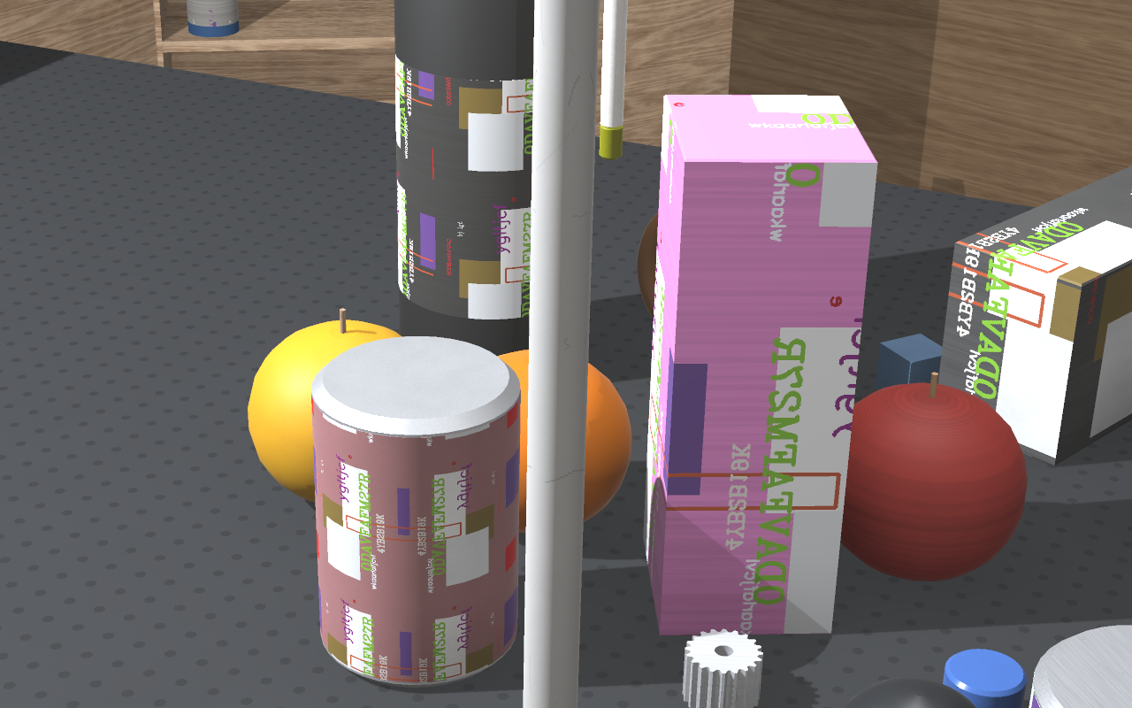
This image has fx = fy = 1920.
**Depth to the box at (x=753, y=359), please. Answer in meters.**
0.682 metres.

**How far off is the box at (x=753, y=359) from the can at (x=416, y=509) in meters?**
0.130 metres.

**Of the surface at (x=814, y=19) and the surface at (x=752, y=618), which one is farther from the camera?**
The surface at (x=814, y=19).

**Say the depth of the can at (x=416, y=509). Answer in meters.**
0.661 metres.

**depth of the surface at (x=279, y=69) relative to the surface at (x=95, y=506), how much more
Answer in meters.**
2.024 metres.

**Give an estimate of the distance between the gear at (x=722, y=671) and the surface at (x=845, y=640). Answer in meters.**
0.075 metres.

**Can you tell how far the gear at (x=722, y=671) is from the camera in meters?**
0.677 metres.

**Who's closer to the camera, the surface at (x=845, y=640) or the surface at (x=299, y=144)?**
The surface at (x=845, y=640).

